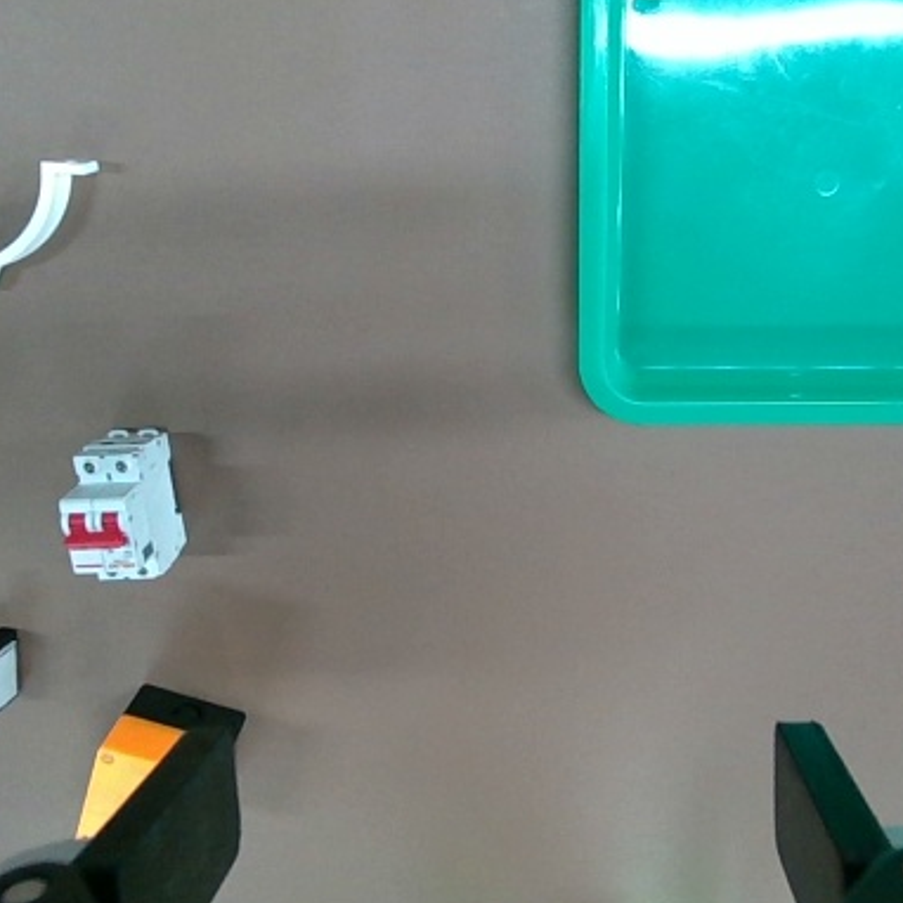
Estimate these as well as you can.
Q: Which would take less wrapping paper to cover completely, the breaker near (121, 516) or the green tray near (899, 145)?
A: the breaker
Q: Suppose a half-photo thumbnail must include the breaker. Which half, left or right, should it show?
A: left
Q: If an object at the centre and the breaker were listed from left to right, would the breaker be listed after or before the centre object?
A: before
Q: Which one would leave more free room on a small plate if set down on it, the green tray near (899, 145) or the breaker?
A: the breaker
